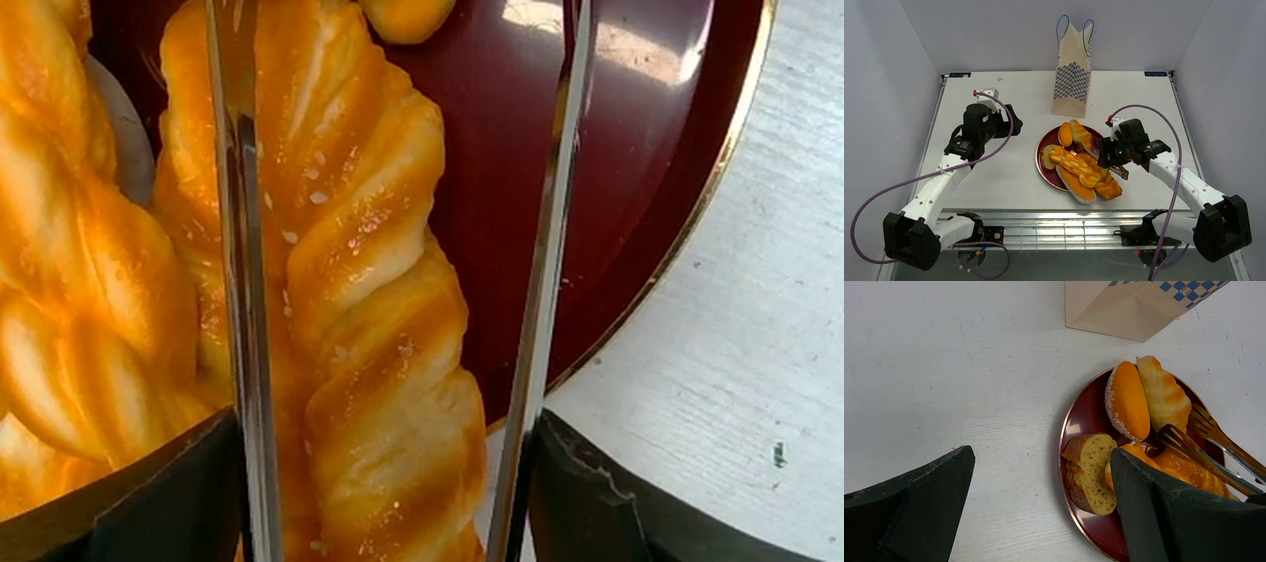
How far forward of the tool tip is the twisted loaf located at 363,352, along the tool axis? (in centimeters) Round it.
3 cm

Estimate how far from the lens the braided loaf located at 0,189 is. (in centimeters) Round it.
16 cm

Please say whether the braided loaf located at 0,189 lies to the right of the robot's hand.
no

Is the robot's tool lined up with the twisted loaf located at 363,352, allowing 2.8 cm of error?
yes

